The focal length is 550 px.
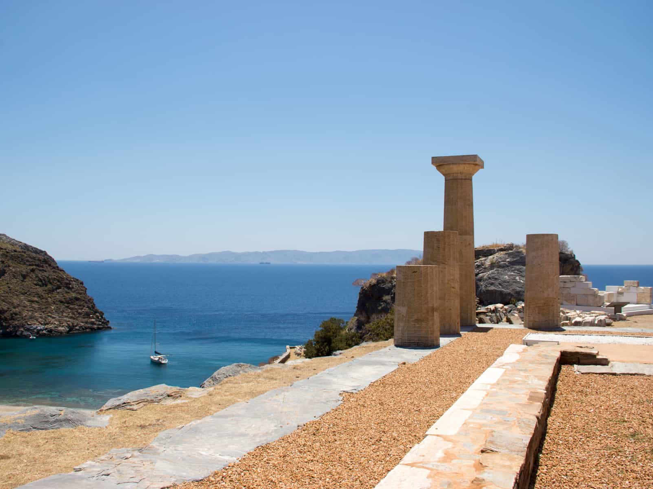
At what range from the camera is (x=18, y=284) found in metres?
62.8

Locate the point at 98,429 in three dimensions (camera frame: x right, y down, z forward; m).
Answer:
(-3.07, 2.50, 7.33)

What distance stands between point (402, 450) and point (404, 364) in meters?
5.12

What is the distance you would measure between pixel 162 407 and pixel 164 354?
41.8 metres

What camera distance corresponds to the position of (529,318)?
16.5 m

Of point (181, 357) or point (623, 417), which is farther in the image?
point (181, 357)

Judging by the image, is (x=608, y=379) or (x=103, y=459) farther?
(x=608, y=379)

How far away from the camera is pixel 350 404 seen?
7.45 meters

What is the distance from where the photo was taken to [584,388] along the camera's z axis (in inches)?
328

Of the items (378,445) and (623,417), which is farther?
(623,417)

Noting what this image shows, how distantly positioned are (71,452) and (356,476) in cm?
348

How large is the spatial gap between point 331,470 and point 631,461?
9.47 ft

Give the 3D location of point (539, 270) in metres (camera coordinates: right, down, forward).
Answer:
(6.25, 0.76, 16.28)

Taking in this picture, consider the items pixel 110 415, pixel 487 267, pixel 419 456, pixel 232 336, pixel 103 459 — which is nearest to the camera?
pixel 419 456

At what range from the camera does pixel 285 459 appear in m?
5.31

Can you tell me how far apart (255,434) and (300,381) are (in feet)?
9.84

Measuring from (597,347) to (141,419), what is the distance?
32.6 feet

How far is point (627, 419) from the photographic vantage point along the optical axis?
262 inches

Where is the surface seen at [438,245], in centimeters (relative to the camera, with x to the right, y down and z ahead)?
(310, 3, 1528)

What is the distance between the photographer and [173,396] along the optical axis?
9.16 metres

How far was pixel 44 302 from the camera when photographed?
64.3 metres

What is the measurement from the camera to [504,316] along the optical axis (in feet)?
61.9

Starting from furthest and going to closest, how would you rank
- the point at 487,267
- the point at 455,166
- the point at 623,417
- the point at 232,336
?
the point at 232,336, the point at 487,267, the point at 455,166, the point at 623,417
